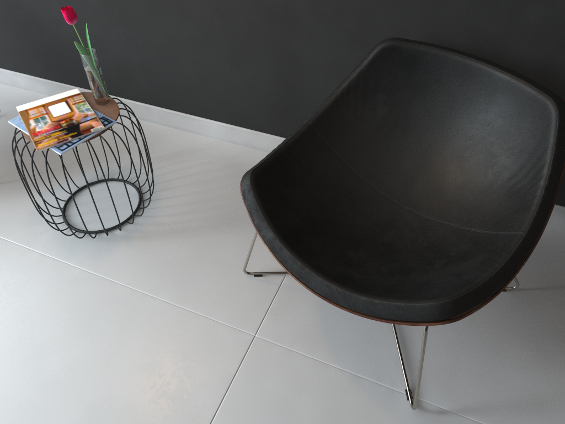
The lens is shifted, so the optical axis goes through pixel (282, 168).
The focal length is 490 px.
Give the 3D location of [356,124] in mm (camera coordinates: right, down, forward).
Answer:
(249, -147, 1633)

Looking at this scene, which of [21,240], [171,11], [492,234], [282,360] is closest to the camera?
[492,234]

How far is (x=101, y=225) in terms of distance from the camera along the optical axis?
190cm

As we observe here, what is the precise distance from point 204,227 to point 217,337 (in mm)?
474

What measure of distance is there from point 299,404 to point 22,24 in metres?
2.13

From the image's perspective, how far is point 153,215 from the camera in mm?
1936

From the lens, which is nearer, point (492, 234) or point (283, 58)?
point (492, 234)

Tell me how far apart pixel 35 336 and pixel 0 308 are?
0.61 ft

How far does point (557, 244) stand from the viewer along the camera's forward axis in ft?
5.90

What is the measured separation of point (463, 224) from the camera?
140cm

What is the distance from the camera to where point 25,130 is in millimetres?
1626

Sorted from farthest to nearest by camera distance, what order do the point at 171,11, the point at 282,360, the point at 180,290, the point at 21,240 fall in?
the point at 171,11 → the point at 21,240 → the point at 180,290 → the point at 282,360

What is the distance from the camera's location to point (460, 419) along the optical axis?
1335 mm

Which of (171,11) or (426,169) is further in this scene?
(171,11)

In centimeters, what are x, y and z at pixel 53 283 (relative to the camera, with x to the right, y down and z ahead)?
(-80, 40, 169)

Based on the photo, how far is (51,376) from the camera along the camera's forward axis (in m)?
1.44

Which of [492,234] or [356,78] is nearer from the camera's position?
[492,234]

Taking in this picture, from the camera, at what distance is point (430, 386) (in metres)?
1.41

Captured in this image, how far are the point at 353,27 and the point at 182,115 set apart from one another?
96 centimetres

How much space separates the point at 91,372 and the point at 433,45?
4.73 ft

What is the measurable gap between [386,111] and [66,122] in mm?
1078

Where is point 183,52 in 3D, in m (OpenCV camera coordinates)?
(-0.42, -0.49, 2.07)

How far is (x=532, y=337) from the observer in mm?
1517
